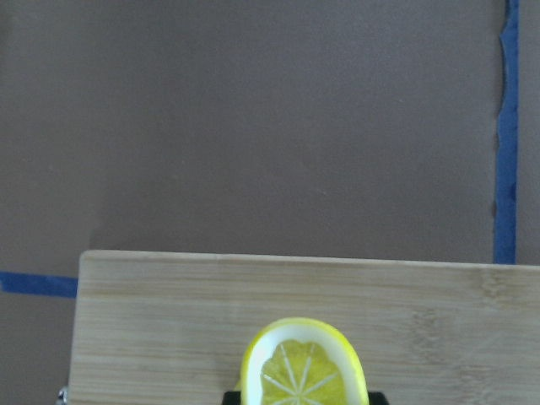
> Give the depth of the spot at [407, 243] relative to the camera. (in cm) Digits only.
19.0
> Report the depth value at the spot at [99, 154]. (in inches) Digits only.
8.1
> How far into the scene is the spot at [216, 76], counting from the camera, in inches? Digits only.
8.1
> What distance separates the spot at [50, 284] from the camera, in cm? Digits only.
19.7
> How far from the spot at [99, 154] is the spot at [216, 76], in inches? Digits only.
2.9
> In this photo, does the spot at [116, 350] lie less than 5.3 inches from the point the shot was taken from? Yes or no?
No.
